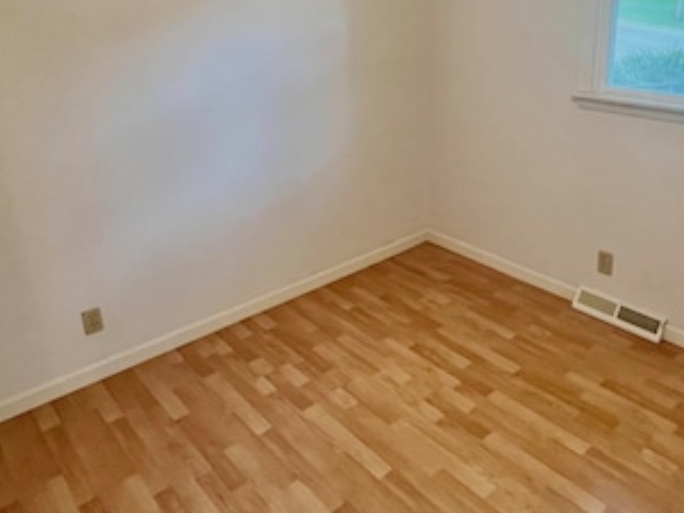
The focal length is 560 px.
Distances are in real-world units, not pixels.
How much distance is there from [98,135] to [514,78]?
193cm

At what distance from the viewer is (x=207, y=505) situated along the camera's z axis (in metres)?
2.06

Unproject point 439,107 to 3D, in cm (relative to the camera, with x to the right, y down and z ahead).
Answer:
(60, -91, 323)

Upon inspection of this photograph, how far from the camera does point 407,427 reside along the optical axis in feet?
7.33

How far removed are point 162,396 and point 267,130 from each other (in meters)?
1.23

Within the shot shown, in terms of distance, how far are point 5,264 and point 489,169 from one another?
7.38ft

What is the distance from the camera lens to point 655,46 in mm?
2110

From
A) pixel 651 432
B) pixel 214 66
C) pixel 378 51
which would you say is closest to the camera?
pixel 651 432

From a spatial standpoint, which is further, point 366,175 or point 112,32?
point 366,175

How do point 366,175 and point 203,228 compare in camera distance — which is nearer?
point 203,228

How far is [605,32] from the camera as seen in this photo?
2232 mm

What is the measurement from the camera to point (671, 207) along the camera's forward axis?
229cm

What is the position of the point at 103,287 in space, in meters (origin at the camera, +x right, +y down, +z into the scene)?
(-0.96, 0.09, 2.57)

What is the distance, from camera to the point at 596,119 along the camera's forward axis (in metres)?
2.42

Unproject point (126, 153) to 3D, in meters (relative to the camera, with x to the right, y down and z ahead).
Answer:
(-0.86, -0.45, 2.41)

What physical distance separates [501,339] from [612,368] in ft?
1.64

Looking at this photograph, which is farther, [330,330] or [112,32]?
[330,330]

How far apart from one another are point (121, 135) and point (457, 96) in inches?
68.8

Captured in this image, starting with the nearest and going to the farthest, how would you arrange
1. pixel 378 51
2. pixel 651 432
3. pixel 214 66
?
1. pixel 651 432
2. pixel 214 66
3. pixel 378 51

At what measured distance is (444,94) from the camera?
316cm

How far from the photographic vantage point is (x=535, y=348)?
8.40 feet

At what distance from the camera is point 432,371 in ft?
8.22

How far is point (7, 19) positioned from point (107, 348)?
4.50 feet
